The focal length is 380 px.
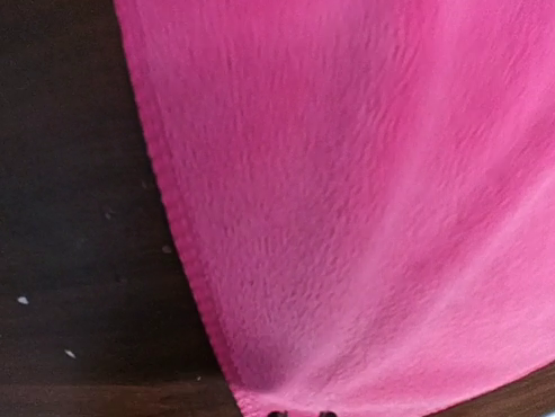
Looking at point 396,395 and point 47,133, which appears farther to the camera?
point 396,395

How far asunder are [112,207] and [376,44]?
0.225 ft

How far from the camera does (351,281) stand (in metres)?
0.095

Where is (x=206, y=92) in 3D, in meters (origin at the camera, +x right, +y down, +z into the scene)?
(-0.015, -0.024, 0.074)

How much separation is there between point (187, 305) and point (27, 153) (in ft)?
0.182

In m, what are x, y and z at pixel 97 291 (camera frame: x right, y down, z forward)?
(-0.048, 0.021, 0.091)

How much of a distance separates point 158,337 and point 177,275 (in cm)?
2.2

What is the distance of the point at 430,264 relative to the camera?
9.5cm

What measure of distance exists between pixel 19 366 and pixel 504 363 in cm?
17.4

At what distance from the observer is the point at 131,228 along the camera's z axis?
0.279ft

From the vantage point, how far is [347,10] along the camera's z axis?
0.069 meters

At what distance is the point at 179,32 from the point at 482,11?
0.066 metres

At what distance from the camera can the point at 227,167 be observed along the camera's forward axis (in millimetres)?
81

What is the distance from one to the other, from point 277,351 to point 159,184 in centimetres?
5.6

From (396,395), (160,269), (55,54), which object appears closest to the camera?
(55,54)

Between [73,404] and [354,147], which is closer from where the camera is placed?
[354,147]

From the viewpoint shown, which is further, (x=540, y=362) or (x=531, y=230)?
(x=540, y=362)

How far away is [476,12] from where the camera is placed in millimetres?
70

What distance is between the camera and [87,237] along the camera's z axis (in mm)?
85

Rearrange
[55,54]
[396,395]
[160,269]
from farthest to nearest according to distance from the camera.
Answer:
[396,395] > [160,269] > [55,54]

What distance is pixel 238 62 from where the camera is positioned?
73 mm

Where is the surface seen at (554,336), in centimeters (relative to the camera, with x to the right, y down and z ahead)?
(10.7, 4.8, 11.3)

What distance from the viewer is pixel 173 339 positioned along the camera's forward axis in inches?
3.87
